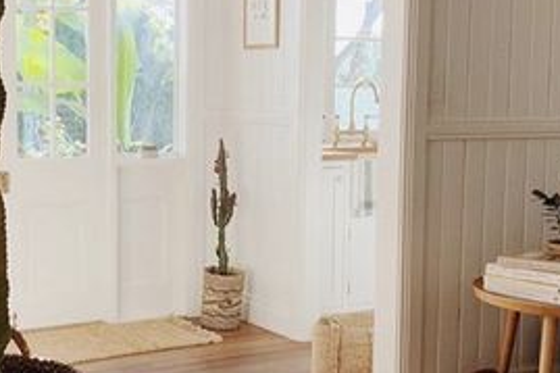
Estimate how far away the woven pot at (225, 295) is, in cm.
471.1
